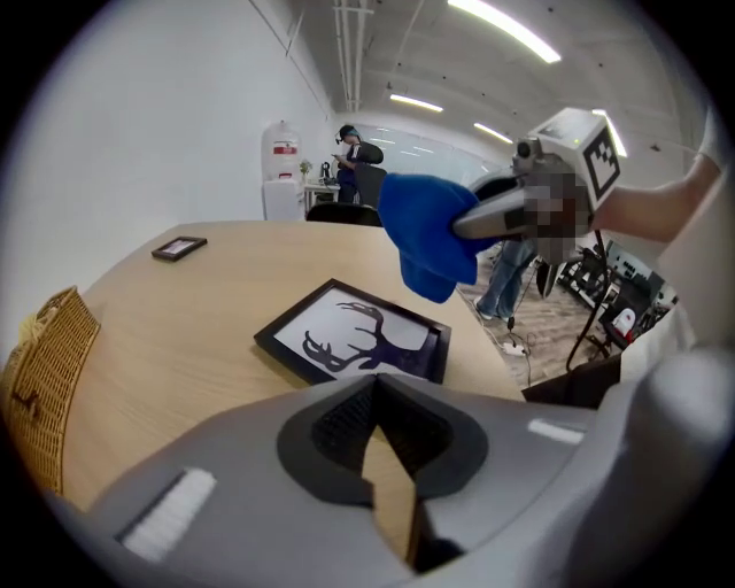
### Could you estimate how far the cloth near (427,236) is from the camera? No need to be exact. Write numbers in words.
Fifteen centimetres.

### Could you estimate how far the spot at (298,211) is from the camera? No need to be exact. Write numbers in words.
One hundred thirty-four centimetres.

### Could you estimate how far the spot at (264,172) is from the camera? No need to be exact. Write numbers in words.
One hundred nine centimetres.

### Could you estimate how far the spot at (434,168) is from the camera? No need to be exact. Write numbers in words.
Three hundred seventy-four centimetres.

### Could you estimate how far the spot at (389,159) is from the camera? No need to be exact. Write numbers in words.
Three hundred seventy-six centimetres.

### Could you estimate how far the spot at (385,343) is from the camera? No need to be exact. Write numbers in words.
Twenty centimetres.

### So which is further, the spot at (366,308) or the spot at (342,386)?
The spot at (366,308).

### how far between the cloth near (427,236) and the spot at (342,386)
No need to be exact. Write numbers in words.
Fourteen centimetres.

